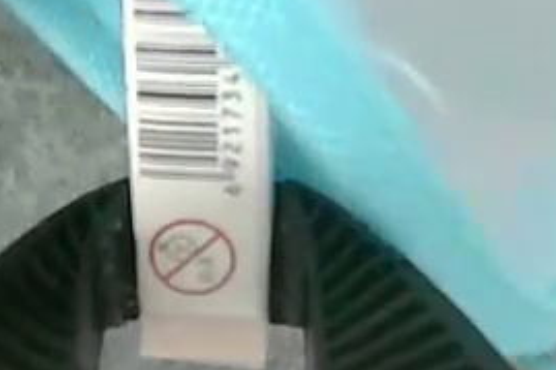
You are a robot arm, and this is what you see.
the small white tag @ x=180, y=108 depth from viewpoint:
11 cm.
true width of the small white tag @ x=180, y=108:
2 cm.
